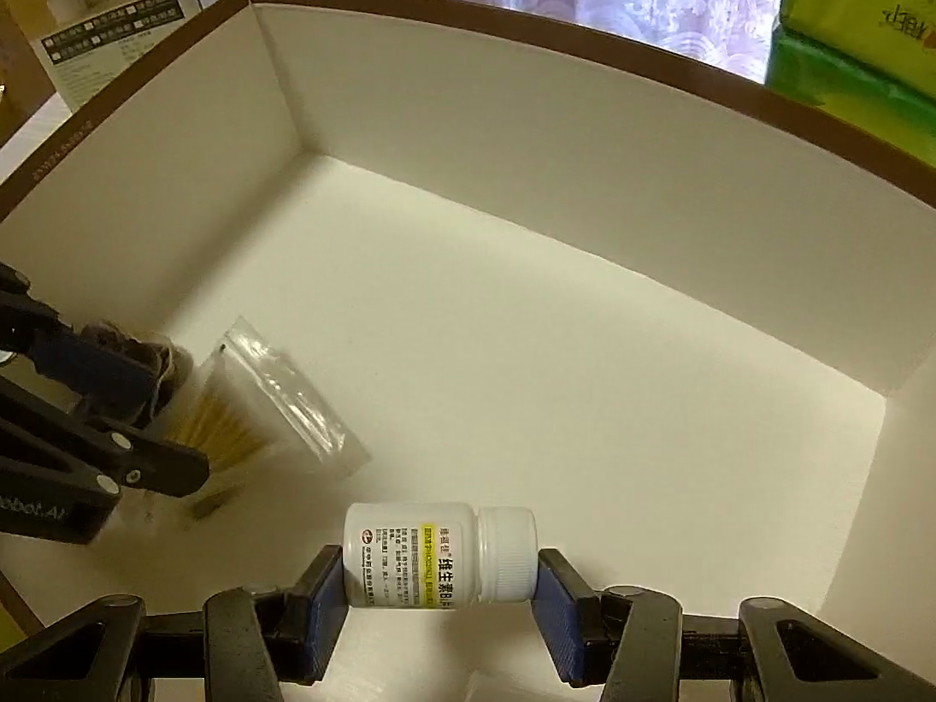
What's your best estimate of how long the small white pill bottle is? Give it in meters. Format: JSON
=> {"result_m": 0.041}
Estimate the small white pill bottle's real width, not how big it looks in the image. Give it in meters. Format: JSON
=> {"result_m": 0.023}
